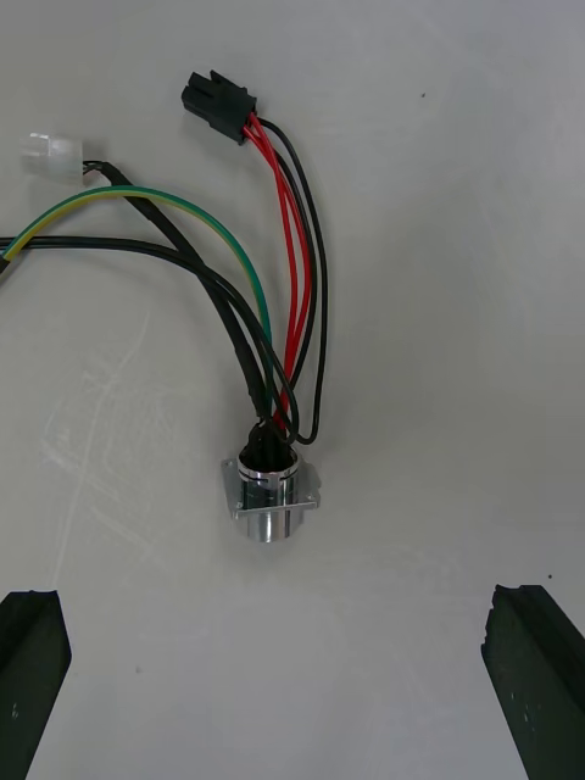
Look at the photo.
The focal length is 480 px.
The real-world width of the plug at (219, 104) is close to 1.6cm.
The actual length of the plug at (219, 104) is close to 2.4cm.
